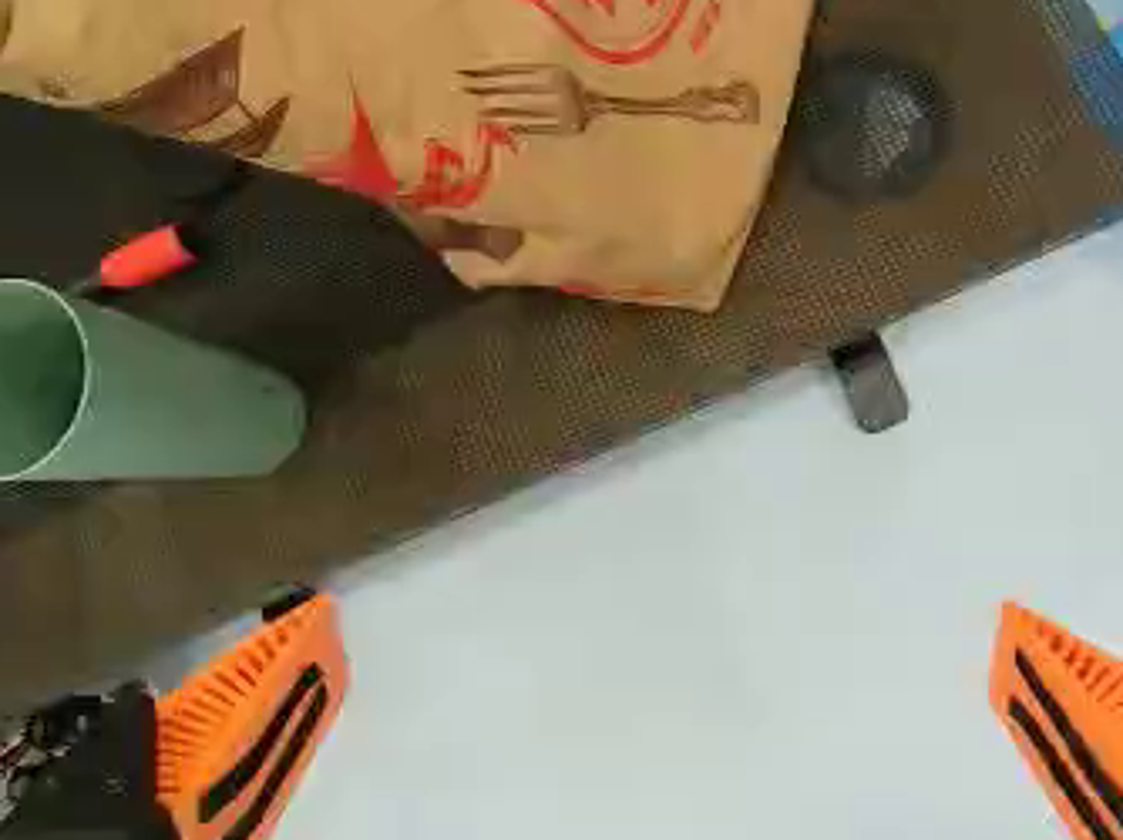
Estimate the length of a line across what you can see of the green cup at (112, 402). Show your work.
Actual size ≈ 7.7 cm
Opposite edges: (112, 310), (112, 478)
Size in the image = 478 - 310 = 168 px
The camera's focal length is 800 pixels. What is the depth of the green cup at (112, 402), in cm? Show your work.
Depth = focal length × actual size / size in the image = 800 × 7.7 / 168 = 36.7 cm
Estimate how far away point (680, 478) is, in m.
1.10
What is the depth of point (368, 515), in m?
0.49
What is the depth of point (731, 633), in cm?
106.3
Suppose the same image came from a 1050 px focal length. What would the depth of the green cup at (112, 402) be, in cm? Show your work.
Depth = focal length × actual size / size in the image = 1050 × 7.7 / 168 = 48.1 cm
